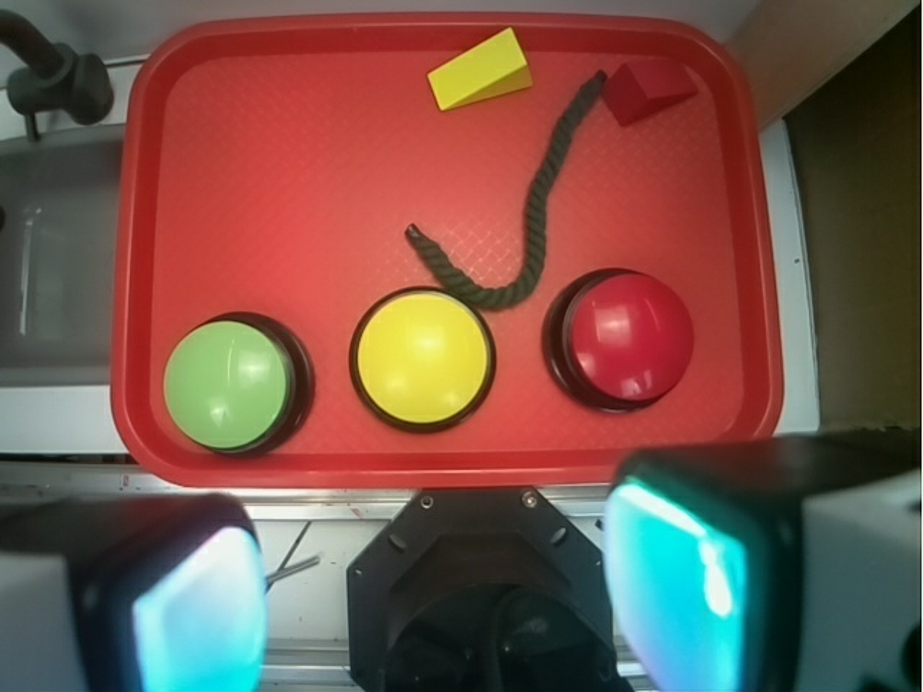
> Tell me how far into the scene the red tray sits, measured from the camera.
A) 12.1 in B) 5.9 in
A
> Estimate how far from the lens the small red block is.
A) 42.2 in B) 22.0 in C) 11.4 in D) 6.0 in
C
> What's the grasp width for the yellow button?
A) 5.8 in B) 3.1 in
B
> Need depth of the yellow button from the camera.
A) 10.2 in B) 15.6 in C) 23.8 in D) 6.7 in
A
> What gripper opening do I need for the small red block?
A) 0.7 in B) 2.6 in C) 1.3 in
C
